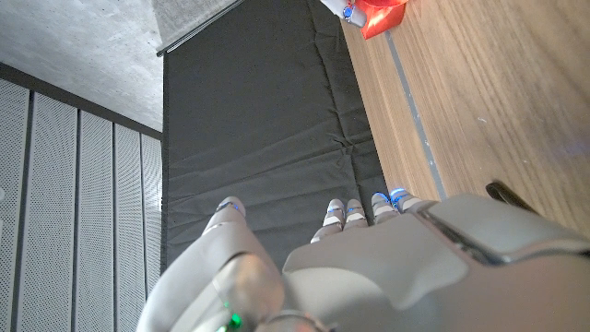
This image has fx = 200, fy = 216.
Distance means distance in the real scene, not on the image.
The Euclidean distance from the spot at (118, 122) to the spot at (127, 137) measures one hundred ten millimetres.
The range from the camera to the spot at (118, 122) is one thousand four hundred sixty-one millimetres.
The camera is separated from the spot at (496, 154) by one hundred fifty-two millimetres.
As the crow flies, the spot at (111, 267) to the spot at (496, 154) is one thousand six hundred eighty-eight millimetres.
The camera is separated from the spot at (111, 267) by one thousand one hundred ninety-three millimetres.
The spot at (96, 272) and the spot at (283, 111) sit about one thousand three hundred nineteen millimetres from each other.
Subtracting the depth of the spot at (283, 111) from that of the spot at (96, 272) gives three hundred seventy-seven millimetres.
